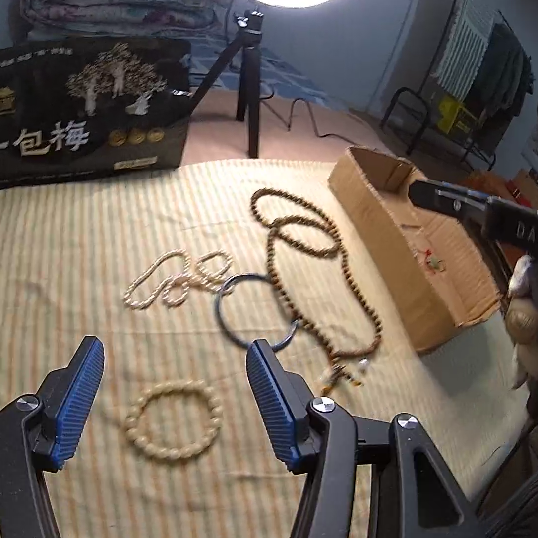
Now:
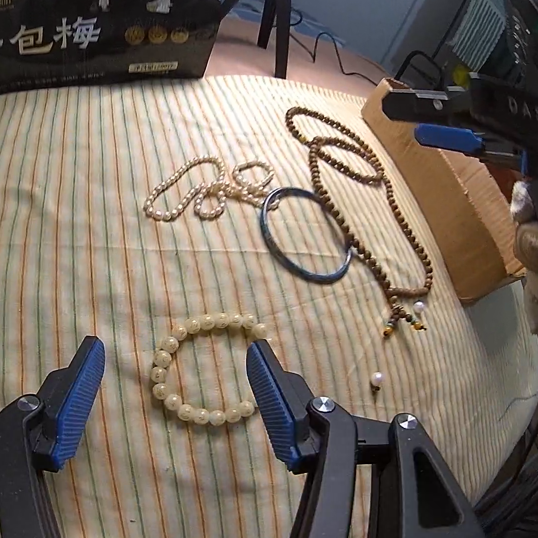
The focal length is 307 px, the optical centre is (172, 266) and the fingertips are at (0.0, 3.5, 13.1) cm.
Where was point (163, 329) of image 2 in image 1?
[135, 391]
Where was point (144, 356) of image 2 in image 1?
[121, 409]
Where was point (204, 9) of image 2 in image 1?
[176, 107]
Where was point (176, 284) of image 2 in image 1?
[146, 359]
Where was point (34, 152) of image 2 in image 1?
[39, 249]
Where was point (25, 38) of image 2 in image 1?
[26, 141]
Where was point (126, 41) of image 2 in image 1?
[110, 143]
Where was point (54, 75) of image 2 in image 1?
[52, 173]
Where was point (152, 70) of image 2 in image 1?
[134, 166]
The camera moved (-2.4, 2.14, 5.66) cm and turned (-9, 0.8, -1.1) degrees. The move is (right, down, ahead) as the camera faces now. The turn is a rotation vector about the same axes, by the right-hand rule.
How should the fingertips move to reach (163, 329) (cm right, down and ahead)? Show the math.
Match in image 1: (135, 391)
Lens distortion: too large to triangulate
Depth ≈ 14.5 cm
Right of the camera = (x − centre x) × depth / focal length = (163 − 172) × 14.5 / 307 = -0.4 cm
Down from the camera = (y − centre y) × depth / focal length = (329 − 266) × 14.5 / 307 = 3.0 cm
Offset = (right, down, depth) − fingertips = (-0.4, 3.0, 14.5) − (0.0, 3.5, 13.1) = (-0.4, -0.5, 1.4) cm
Between the fingers? no
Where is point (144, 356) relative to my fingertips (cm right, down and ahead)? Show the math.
Match in image 1: (121, 409)
Lens distortion: too large to triangulate
Depth ≈ 13.8 cm
Right of the camera ≈ -1.3 cm
Down from the camera ≈ 4.2 cm
Offset = (right, down, depth) − fingertips = (-1.3, 4.2, 13.8) − (0.0, 3.5, 13.1) = (-1.3, 0.7, 0.7) cm
Between the fingers? maybe
